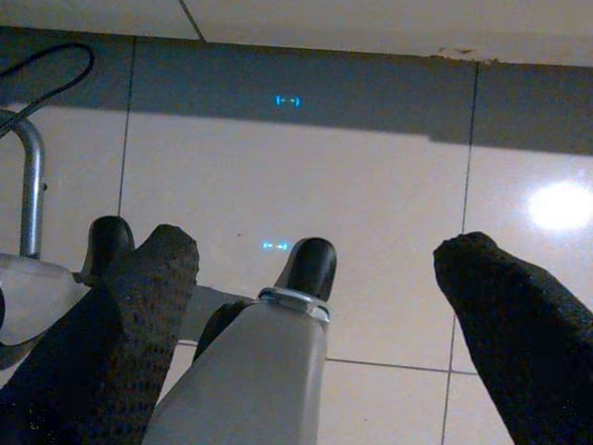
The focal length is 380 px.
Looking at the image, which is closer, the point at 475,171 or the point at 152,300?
the point at 152,300

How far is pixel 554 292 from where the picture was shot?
6.8cm

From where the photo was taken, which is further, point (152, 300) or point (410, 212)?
point (410, 212)

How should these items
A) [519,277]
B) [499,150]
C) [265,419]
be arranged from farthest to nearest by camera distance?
[499,150] → [265,419] → [519,277]

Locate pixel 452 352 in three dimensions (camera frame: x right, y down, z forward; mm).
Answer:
(257, 217, 604)

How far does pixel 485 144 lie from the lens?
0.60 metres

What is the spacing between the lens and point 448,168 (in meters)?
0.61

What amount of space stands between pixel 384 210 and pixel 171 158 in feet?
1.21

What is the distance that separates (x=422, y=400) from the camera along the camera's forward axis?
0.61 metres

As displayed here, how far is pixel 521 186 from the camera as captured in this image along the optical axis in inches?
23.68

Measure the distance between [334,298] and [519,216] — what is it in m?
0.33

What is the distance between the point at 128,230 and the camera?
625 mm

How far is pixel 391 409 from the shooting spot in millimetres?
609

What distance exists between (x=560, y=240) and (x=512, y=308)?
0.65 m

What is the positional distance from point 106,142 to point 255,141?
0.26 m

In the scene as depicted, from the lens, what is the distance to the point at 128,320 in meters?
0.07

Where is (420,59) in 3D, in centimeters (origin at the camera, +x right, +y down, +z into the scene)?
(20.6, -26.3, 61.0)

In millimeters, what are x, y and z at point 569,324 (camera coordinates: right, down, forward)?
(45, 17, 61)

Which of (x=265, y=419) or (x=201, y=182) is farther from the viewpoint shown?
(x=201, y=182)

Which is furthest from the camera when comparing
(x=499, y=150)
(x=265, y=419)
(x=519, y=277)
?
(x=499, y=150)

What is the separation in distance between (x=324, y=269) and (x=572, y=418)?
0.53 meters

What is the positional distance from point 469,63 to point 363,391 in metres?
0.56

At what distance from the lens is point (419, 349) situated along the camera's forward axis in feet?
1.99
